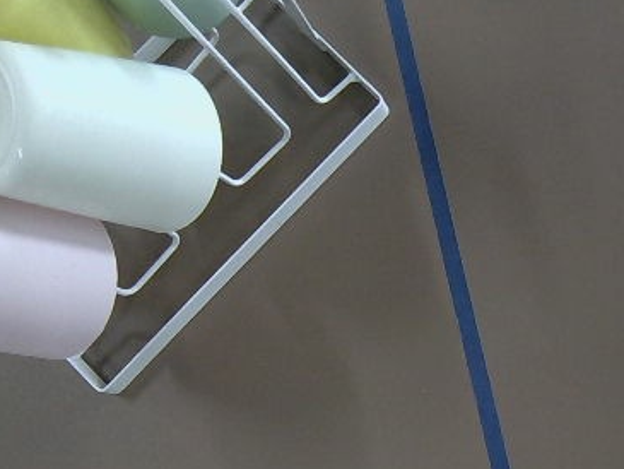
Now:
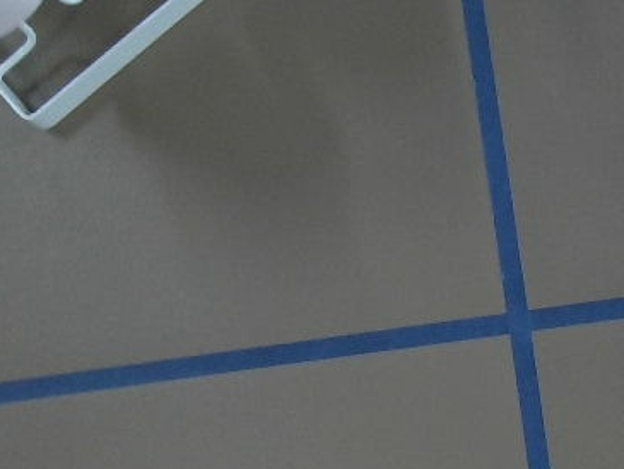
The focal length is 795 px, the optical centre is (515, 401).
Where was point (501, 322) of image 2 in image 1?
out of view
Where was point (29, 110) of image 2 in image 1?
[104, 382]
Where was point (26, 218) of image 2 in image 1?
[104, 468]
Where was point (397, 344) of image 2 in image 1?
out of view
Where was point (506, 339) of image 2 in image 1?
out of view
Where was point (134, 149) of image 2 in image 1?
[186, 404]
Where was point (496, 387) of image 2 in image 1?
out of view
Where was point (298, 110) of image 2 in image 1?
[315, 359]
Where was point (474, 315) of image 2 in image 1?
out of view
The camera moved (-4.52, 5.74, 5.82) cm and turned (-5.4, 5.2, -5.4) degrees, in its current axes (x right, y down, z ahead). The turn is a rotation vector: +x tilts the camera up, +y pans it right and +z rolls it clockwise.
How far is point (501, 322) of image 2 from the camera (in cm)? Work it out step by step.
Same point in image 1: out of view, so can't triangulate
Depth by eye ≈ 36.4 cm
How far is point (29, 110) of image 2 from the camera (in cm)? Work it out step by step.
Same point in image 1: (104, 382)
Lens distortion: small
Without the rotation = (104, 382) rotated by (5.4, -5.2, 5.4) degrees = (11, 259)
Disparity in y = 259 - 110 = 149 px
Pixels from centre = 259 - 401 = -142 px
Depth = (focal length · move down - pixels from centre · move ahead) / disparity = (795 · 5.74 - (-142) · 5.82) / 149 = (4563.3 - (-826.44)) / 149 = 5389.74 / 149 = 36.2 cm
